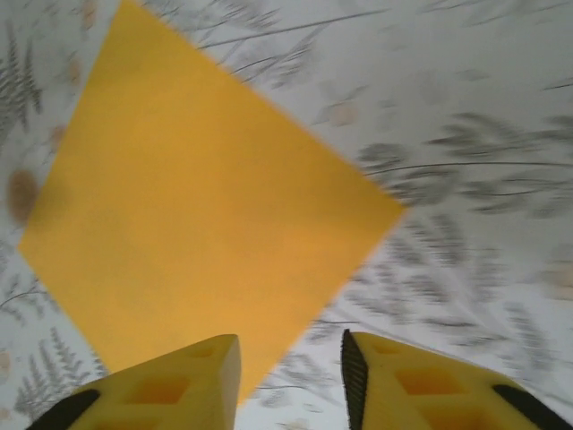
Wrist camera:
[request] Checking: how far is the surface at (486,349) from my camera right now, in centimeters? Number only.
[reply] 12.8
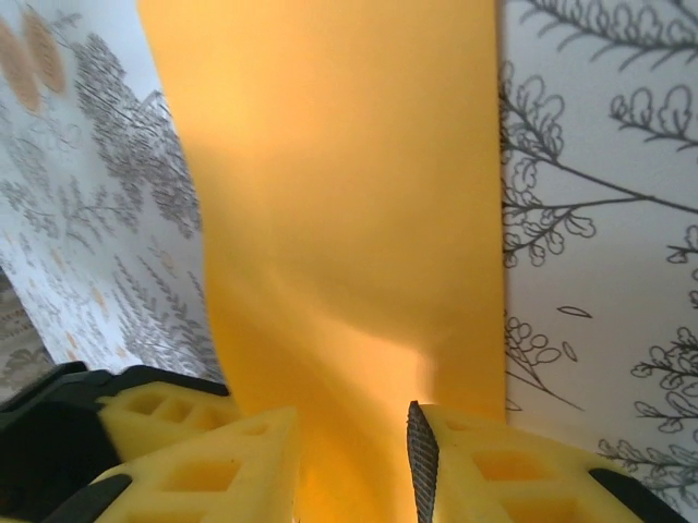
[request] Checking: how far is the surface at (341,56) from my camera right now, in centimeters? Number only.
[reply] 7.6
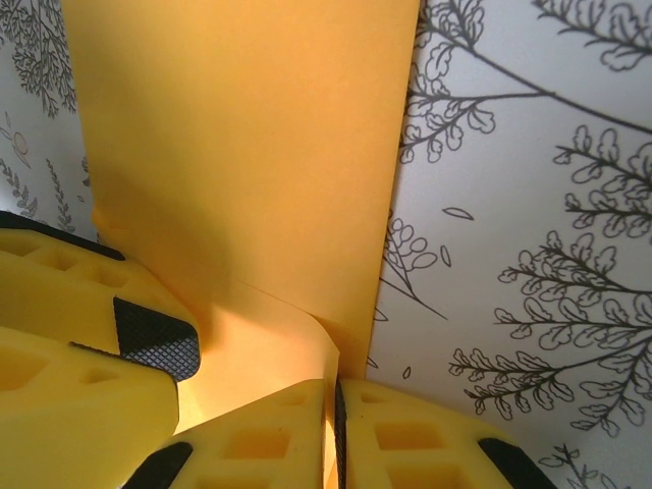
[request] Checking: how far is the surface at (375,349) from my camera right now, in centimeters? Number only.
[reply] 8.4
